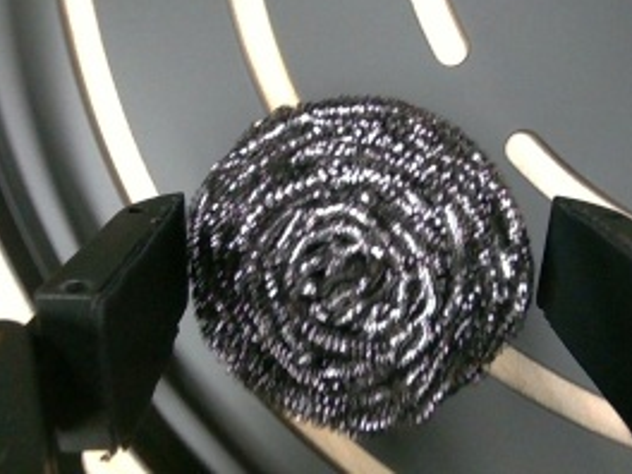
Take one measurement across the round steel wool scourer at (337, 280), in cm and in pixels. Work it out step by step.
Actual size ≈ 5.3 cm
Edge pixels: (239, 378), (473, 145)
Size in pixels = √((473 - 239)² + (378 - 145)²) = 330 px
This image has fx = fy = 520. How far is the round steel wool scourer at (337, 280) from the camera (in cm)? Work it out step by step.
Depth = focal length · actual size / size in pixels = 520 · 5.3 / 330 = 8.4 cm
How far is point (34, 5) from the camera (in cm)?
12.5
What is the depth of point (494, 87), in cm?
12.0
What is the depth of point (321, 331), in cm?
8.0
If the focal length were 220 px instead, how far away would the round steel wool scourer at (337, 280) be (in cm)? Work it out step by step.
Depth = focal length · actual size / size in pixels = 220 · 5.3 / 330 = 3.5 cm
